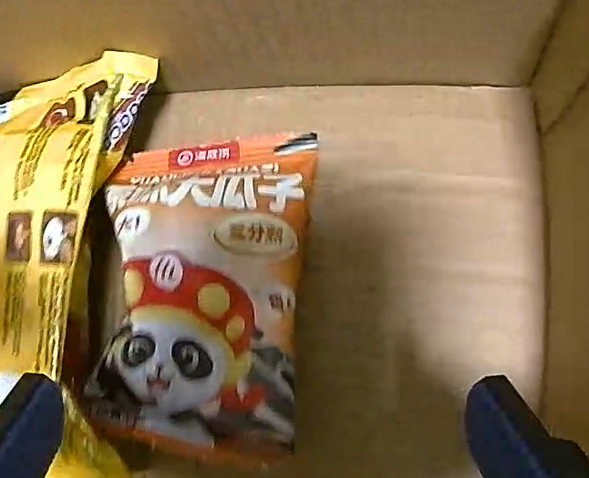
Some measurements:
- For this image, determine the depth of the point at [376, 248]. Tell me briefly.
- Roughly 182 mm from the viewpoint.
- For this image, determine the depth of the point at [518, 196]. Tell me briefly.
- Roughly 177 mm from the viewpoint.
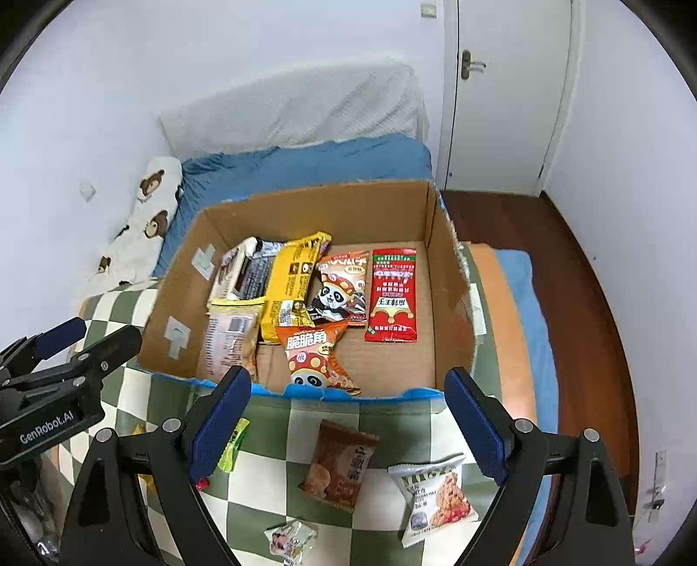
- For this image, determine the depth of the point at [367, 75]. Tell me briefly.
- Roughly 1040 mm from the viewpoint.
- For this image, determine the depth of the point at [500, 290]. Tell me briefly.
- Roughly 311 mm from the viewpoint.
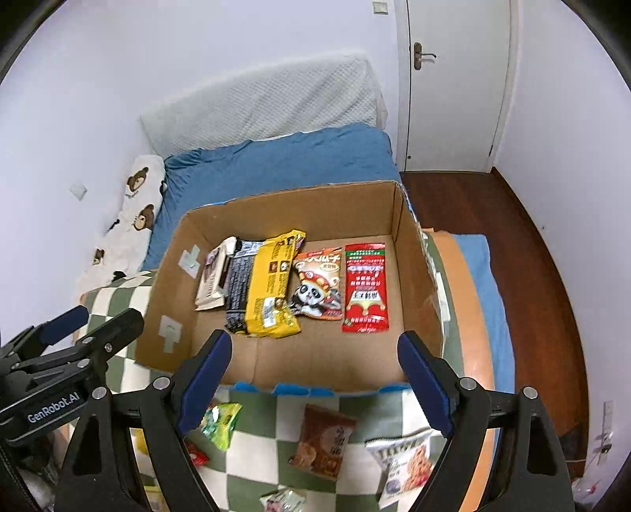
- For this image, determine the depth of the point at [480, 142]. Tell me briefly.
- Roughly 1395 mm from the viewpoint.
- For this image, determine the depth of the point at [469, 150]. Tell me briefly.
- Roughly 1473 mm from the viewpoint.
